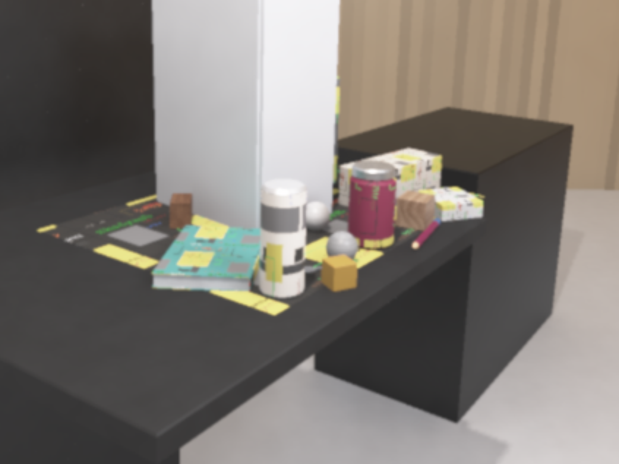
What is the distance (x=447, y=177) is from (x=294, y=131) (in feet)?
3.101

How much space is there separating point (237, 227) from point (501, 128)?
5.164 ft

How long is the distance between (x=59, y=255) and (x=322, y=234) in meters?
0.360

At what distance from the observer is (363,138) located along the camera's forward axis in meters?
2.240

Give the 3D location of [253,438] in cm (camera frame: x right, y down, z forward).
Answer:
(-14.6, 54.8, 207.3)

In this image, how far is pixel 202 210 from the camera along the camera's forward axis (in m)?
1.156

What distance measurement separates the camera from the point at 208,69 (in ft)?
3.518

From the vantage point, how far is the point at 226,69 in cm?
104.7

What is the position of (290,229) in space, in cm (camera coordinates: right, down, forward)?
(-2.1, -0.4, 85.8)

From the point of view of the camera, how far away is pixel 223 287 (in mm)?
910

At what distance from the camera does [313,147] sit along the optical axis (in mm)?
1120

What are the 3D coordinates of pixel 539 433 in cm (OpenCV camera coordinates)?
(64.0, 55.8, 210.0)

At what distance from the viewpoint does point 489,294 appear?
7.047 feet

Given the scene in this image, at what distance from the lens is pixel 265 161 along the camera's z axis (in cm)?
105.1

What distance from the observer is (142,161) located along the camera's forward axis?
1511 millimetres

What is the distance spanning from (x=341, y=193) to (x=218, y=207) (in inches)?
8.51
